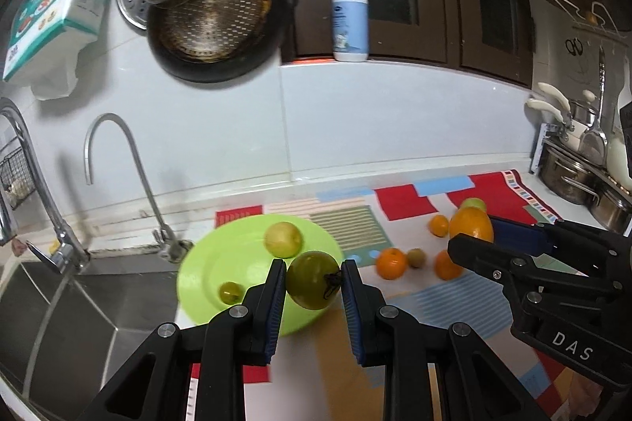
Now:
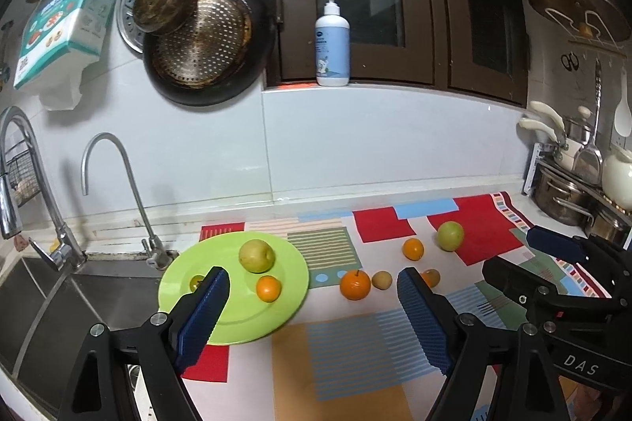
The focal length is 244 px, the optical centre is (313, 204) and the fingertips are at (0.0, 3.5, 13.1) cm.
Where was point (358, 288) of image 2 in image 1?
[397, 266]
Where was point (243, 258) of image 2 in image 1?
[270, 242]
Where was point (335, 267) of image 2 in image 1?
[364, 246]
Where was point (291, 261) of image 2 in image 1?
[321, 242]
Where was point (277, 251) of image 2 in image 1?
[305, 233]
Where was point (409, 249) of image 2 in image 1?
[436, 226]
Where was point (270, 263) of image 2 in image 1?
[299, 247]
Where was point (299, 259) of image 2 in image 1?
[329, 240]
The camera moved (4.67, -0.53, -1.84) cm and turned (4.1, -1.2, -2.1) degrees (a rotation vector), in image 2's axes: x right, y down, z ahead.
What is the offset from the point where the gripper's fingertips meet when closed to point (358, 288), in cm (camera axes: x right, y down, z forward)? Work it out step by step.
In image 1: (397, 266)
Lens distortion: small
Without the rotation = (397, 266) rotated by (-4.1, 1.2, 2.1) degrees = (402, 289)
Shift in x = 402 − 358 = 44 px
Pixels from centre = 402 − 313 = 89 px
Depth = (focal length × move right − pixels from centre × move ahead) ÷ shift = (244 × 4.67 − 89 × (-1.84)) ÷ 44 = (1139.48 − (-163.76)) ÷ 44 = 1303.24 ÷ 44 = 29.6 cm
Right of the camera ≈ 5.8 cm
Down from the camera ≈ 10.7 cm
Offset = (right, down, depth) − fingertips = (5.8, 10.7, 29.6) − (0.0, 3.5, 13.1) = (5.8, 7.2, 16.5) cm
Is that point where the fingertips would close? no
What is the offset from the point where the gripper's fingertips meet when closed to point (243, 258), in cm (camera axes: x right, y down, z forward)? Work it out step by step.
In image 1: (270, 242)
Lens distortion: too large to triangulate
Depth ≈ 32.3 cm
Right of the camera ≈ -9.8 cm
Down from the camera ≈ 7.5 cm
Offset = (right, down, depth) − fingertips = (-9.8, 7.5, 32.3) − (0.0, 3.5, 13.1) = (-9.8, 4.0, 19.2) cm
Is that point where the fingertips would close? no
